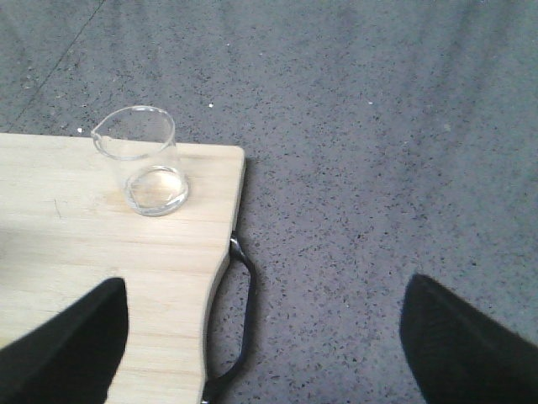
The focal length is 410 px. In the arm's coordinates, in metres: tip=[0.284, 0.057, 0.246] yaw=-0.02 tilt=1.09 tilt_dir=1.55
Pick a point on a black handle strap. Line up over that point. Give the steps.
Black handle strap: pixel (213, 387)
Where the gripper would land: below the image
Error right in the image ≈ -0.032 m
Error up in the image ≈ 0.014 m
Image right, in the arm's axes = (cos(yaw), sin(yaw)) = (cos(-0.02), sin(-0.02)) = (1.000, -0.020)
Image up, in the arm's axes = (-sin(yaw), cos(yaw)) = (0.020, 1.000)
Move = error right × image right + error up × image up = -0.032 × (1.000, -0.020) + 0.014 × (0.020, 1.000) = (-0.032, 0.015) m
Goal = tip + move = (0.284, 0.057) + (-0.032, 0.015) = (0.252, 0.072) m
Distance to move = √((-0.032)² + 0.015²) = 0.035 m
Lined up before the move (within 0.02 m)? 0.035 ≥ 0.02, so no
